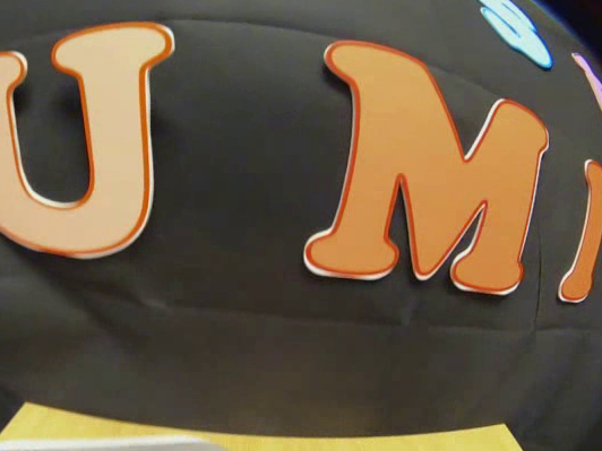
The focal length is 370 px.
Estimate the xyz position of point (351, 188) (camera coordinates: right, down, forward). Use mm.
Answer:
(64, -52, 441)

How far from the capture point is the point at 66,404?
456mm

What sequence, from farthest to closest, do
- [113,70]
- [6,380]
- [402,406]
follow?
1. [402,406]
2. [6,380]
3. [113,70]

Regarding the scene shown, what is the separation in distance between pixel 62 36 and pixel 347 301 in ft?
1.768

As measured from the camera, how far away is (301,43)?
1.306 feet

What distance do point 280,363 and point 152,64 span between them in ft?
1.566

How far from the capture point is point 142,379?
1.541ft

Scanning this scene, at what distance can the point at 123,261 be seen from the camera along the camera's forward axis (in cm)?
41.3

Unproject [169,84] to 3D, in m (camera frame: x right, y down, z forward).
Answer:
(-0.130, -0.191, 0.374)

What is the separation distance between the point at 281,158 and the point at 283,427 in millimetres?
508

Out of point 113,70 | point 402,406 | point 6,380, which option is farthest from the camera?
point 402,406

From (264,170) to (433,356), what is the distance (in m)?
0.443

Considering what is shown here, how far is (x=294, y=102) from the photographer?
41.0 centimetres

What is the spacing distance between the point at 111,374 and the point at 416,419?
61.1 centimetres

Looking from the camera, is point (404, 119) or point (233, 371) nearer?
point (404, 119)

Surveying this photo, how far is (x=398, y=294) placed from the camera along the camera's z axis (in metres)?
0.507

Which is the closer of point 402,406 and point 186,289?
point 186,289

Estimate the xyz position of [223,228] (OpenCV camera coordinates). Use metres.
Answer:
(-0.093, 0.005, 0.428)

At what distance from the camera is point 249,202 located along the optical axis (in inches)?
16.78

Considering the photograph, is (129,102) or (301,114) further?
(301,114)

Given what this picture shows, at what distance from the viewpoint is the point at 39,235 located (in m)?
0.378

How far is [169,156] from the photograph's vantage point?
1.287ft

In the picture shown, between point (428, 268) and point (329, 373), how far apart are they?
0.236 m
